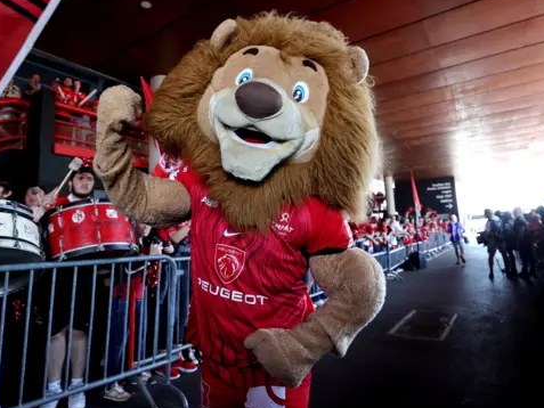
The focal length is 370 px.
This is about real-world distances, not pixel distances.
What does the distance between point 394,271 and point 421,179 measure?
42.5ft

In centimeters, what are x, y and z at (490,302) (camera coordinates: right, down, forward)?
(345, 156, 613)

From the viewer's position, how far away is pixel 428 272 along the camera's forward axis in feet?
34.0

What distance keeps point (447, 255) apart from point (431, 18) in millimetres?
13953

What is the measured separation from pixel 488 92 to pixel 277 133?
911 centimetres

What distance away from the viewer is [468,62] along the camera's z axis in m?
6.84

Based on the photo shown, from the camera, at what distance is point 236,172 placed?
3.84 feet

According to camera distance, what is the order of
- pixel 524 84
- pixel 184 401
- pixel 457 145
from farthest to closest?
pixel 457 145 > pixel 524 84 > pixel 184 401

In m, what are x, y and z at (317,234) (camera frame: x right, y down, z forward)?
(0.15, 0.10, 1.22)

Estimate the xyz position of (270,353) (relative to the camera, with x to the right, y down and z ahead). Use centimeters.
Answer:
(-1, 43, 106)

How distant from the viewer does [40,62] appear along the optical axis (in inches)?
293

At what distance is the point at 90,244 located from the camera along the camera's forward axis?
7.83 feet

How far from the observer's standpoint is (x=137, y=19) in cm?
481

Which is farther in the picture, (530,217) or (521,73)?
(530,217)

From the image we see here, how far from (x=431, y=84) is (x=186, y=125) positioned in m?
7.82

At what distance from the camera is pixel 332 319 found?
111cm

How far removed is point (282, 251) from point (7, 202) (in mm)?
1692

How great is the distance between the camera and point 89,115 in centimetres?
682

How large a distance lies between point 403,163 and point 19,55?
15.8m

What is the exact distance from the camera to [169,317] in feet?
9.62

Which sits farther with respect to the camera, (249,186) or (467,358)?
(467,358)

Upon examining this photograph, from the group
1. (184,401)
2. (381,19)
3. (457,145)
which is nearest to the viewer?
(184,401)
